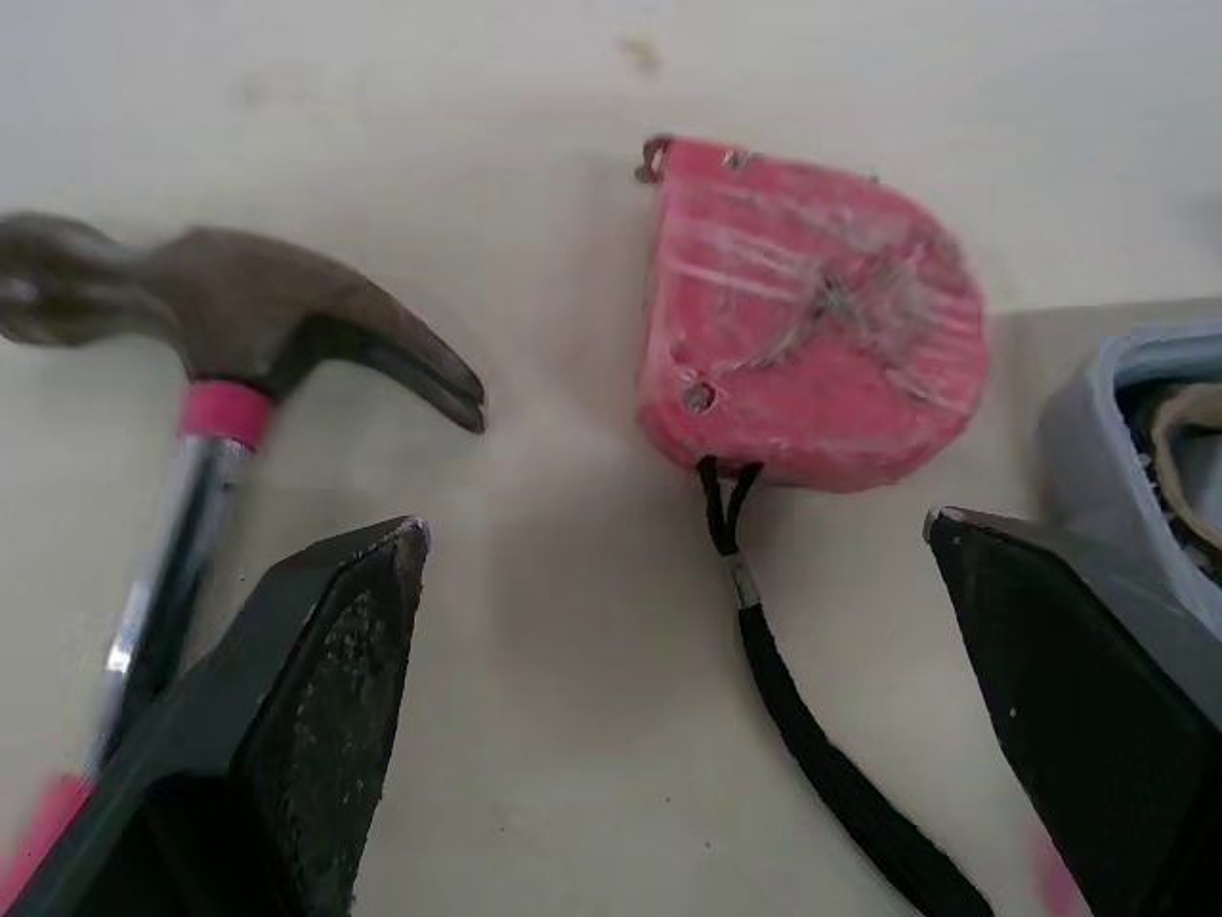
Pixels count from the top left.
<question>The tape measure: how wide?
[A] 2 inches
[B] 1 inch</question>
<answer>[A]</answer>
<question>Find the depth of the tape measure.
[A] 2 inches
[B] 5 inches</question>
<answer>[B]</answer>
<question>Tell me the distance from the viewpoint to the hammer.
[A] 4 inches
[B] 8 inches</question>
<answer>[A]</answer>
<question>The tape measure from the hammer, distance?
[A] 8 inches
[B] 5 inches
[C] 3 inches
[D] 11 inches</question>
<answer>[C]</answer>
